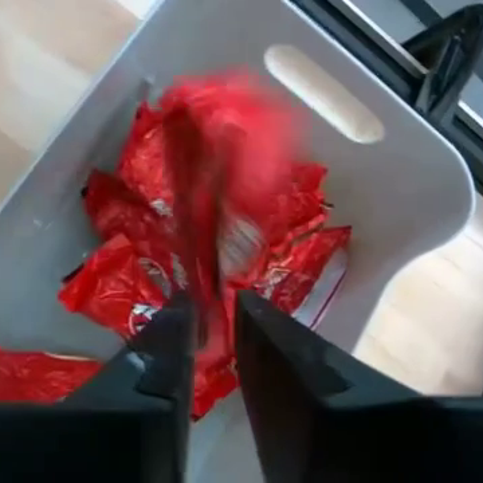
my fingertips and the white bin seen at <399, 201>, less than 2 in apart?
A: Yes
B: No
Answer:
B
